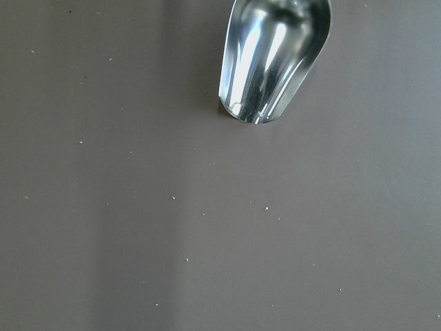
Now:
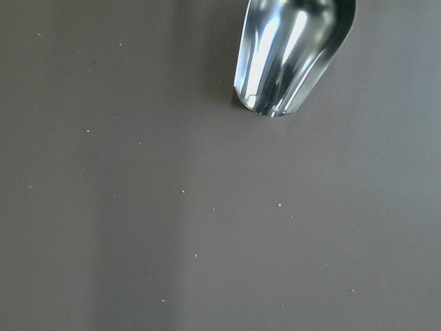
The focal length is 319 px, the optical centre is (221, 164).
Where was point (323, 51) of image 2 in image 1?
[303, 60]
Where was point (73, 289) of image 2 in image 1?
[69, 296]
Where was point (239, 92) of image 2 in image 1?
[224, 101]
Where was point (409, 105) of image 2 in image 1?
[388, 108]
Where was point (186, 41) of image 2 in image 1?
[173, 54]
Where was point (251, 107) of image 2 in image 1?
[236, 114]
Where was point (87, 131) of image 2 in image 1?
[80, 142]
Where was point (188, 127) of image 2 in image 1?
[177, 136]
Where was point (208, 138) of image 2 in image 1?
[196, 146]
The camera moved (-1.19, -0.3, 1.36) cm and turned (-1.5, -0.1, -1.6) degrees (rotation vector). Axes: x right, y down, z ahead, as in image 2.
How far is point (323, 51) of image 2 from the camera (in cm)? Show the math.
In image 1: (303, 60)
Lens distortion: small
Without the rotation = (303, 60) rotated by (1.5, 0.1, 1.6) degrees = (307, 53)
Parallax in x = 307 - 323 = -16 px
Pixels from centre = 307 - 221 = 86 px
Depth = (focal length · move right - pixels from centre · move ahead) / parallax = (319 · (-1.19) - 86 · 1.36) / (-16) = (-379.61 - 116.96) / (-16) = -496.57 / (-16) = 31.0 cm
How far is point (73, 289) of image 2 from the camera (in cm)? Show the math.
In image 1: (69, 296)
Lens distortion: small
Without the rotation = (69, 296) rotated by (1.5, 0.1, 1.6) degrees = (68, 282)
Parallax in y = 282 - 289 = -7 px, too small to triangulate
Estimated depth ≈ 34.1 cm
